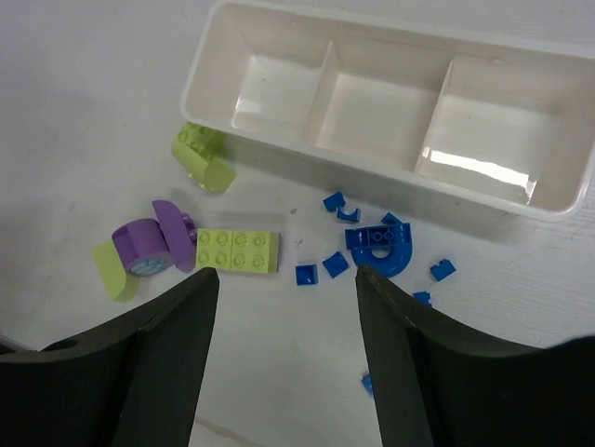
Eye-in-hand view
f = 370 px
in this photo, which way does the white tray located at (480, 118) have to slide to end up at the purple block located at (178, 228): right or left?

left

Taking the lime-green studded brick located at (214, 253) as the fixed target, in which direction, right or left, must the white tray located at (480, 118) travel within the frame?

left

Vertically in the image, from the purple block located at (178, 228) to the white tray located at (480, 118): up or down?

up

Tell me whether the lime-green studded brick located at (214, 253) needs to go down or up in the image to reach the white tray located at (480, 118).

up

